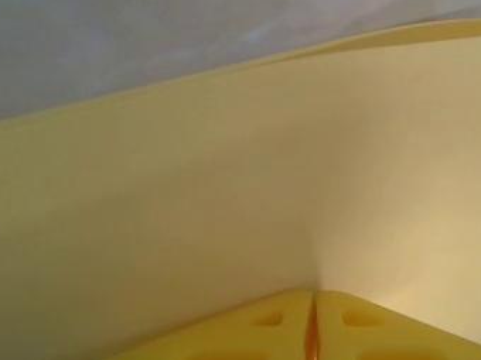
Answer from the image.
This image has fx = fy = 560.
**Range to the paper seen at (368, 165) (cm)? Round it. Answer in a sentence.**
Along the camera's viewing axis, the paper is 9 centimetres out.

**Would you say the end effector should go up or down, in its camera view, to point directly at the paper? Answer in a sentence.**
The gripper, to aim squarely at the paper, must move in the image up.

